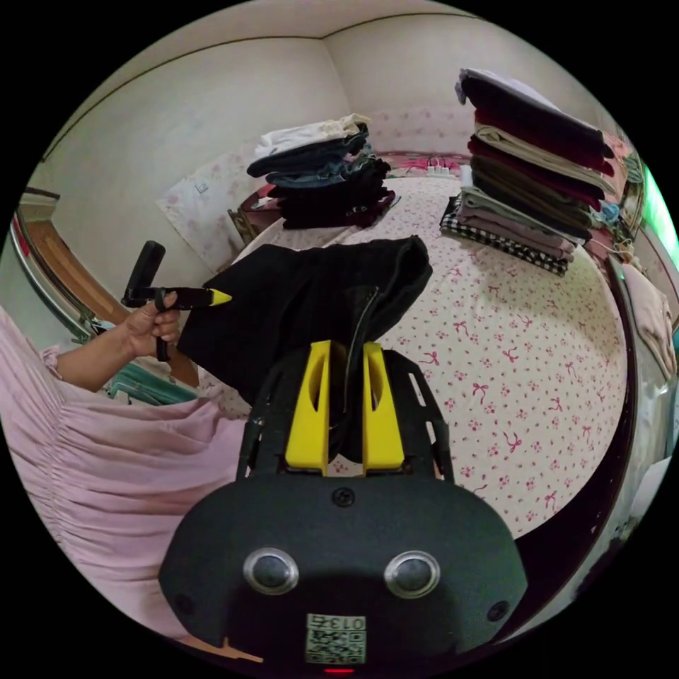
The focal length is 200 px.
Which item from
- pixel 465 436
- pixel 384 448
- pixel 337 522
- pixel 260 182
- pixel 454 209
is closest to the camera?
pixel 337 522

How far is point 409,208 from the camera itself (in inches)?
29.37

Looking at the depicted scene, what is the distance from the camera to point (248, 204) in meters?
1.93

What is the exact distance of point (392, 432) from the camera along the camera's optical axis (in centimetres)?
6.8

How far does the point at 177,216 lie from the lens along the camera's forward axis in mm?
1487

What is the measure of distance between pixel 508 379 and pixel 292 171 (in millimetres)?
1010

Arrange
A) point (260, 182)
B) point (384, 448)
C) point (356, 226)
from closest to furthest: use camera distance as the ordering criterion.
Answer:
point (384, 448), point (356, 226), point (260, 182)

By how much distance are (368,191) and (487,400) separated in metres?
0.82

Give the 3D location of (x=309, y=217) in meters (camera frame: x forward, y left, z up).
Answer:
(0.804, 0.129, 0.590)

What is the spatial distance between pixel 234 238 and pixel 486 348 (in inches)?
107.39

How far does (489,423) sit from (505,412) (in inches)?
1.71

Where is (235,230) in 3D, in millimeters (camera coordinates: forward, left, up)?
(2046, 1273, 1423)

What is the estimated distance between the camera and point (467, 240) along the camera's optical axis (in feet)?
1.81

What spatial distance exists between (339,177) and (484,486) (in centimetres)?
99.6

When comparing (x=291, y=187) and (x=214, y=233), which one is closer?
(x=291, y=187)

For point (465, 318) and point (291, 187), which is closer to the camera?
point (465, 318)

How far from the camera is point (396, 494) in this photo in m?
0.04

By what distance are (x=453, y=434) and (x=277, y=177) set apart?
1095mm

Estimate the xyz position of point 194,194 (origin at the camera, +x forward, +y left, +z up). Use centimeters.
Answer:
(147.1, 158.6, 168.0)

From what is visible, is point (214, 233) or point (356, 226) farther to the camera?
point (214, 233)

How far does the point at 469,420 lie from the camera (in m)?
0.31

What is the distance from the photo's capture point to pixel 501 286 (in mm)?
429

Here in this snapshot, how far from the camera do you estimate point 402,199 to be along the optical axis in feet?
2.68
